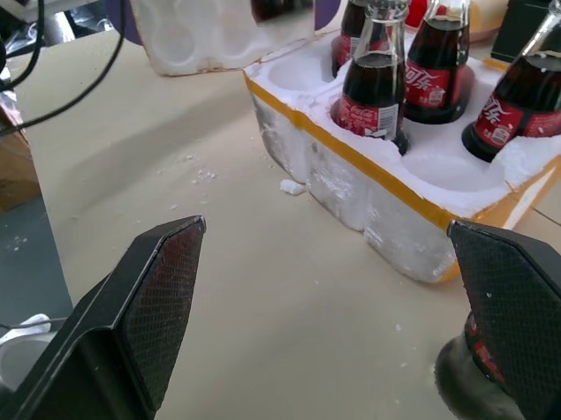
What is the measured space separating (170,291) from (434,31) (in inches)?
11.02

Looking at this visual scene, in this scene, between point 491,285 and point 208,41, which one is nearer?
point 491,285

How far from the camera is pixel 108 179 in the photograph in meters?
0.399

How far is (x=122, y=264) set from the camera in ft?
0.228

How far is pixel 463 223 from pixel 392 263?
0.610 feet

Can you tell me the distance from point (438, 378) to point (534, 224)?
186 millimetres

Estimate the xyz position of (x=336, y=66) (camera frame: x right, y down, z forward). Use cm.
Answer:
(5.6, -14.4, 34.9)

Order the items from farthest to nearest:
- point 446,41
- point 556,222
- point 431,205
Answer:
point 556,222 → point 446,41 → point 431,205

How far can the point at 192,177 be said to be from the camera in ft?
1.280

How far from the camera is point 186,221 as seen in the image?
92 mm

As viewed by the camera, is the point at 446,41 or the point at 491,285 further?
the point at 446,41

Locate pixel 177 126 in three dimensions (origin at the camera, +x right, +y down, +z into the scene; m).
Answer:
(-0.138, -0.111, 0.462)

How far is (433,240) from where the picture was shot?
0.721 feet

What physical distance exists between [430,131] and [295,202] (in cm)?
13.8

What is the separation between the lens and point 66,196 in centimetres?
38.5

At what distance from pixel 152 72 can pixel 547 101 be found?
21.18 inches

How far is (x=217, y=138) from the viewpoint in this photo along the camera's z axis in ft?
1.429

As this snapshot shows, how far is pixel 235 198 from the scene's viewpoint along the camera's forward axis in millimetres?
364

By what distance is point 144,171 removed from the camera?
0.403 meters

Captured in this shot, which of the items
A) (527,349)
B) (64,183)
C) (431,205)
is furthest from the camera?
(64,183)

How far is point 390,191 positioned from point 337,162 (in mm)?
54

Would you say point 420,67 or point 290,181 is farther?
point 290,181

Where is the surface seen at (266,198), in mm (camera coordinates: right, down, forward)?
(-15, -12, 359)
